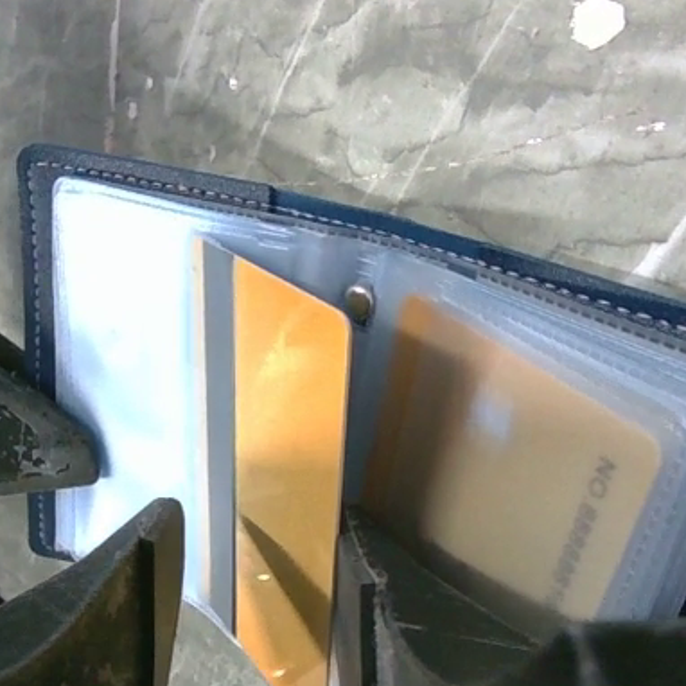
Is the thin yellow-tan card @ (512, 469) to the right of the card holder @ (313, 237) or to the left of it, in the image?
Right.
Based on the image, is the thin yellow-tan card less than 5.7 centimeters across? Reply YES or NO.
YES.
The card holder @ (313, 237) is the goal: which vertical direction on screen gets the thin yellow-tan card there?
Up.
